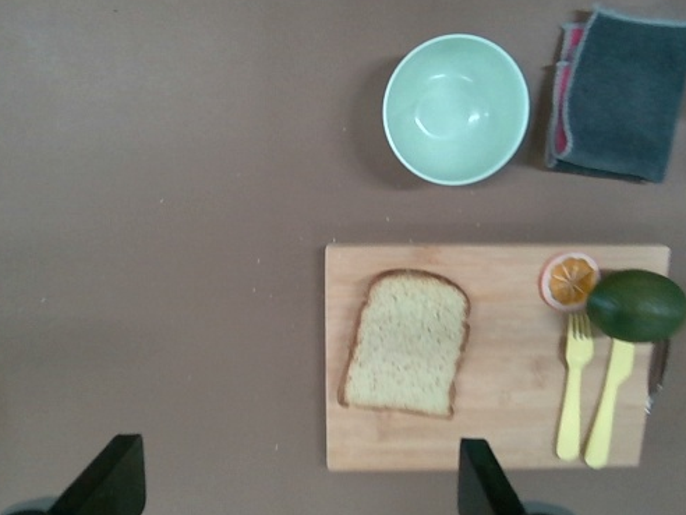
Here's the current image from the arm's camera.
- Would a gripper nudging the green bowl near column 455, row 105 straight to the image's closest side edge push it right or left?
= right
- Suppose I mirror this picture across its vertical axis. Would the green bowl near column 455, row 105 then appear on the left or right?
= left
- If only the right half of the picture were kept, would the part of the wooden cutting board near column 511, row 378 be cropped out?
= no
